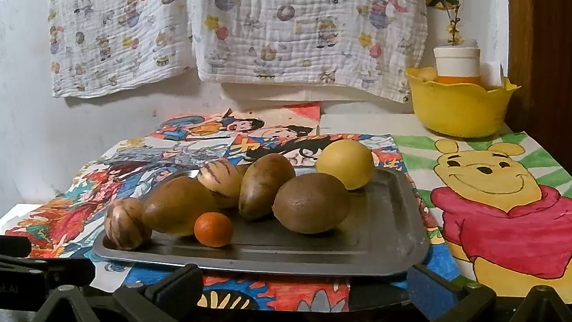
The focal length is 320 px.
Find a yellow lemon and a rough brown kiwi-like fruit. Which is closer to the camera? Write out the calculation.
Yellow lemon: pixel (346, 160), depth ≈ 32.4 cm
Rough brown kiwi-like fruit: pixel (314, 201), depth ≈ 25.5 cm
Depths: 25.5 < 32.4
Closer to the camera: rough brown kiwi-like fruit
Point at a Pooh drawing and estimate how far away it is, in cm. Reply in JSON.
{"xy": [522, 236], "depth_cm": 24.9}
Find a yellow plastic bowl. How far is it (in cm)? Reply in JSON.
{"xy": [464, 110], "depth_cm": 43.0}
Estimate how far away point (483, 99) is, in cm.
40.7
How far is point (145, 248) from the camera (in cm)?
26.8
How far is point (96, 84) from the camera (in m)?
0.662
